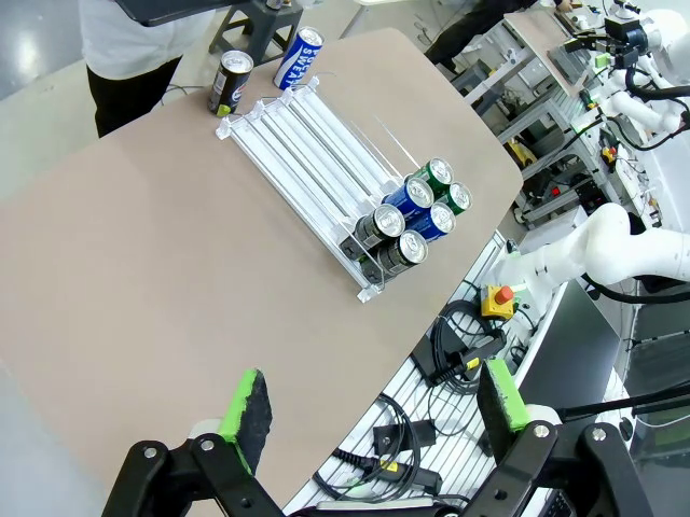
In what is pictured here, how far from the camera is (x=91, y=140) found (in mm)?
1327

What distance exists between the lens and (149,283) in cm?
48.8

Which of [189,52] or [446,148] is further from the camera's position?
[189,52]

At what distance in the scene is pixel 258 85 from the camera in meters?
0.679

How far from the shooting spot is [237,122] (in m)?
0.622

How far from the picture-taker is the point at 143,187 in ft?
1.708

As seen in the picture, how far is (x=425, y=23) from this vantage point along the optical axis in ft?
9.749

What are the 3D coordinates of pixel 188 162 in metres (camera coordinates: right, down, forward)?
(-0.246, -0.159, 0.567)

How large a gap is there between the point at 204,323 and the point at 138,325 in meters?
0.092

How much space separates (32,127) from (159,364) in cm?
148.1

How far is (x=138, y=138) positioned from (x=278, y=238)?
0.282m

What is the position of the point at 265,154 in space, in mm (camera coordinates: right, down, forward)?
(-134, -184, 634)

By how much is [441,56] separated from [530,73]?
4.021ft

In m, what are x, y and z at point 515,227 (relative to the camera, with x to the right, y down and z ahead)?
(1.191, -0.248, 2.538)

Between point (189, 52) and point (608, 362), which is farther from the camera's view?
point (189, 52)

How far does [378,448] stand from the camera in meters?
0.718

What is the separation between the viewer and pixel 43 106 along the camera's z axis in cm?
123.9

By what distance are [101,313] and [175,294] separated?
107 mm

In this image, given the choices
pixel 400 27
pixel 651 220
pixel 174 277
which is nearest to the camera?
pixel 174 277

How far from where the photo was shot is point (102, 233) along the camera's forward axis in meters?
0.473

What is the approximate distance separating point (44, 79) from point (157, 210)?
153.5 cm

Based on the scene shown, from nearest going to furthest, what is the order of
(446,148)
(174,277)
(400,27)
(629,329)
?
1. (174,277)
2. (446,148)
3. (400,27)
4. (629,329)

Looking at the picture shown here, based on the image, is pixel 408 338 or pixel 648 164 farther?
pixel 648 164
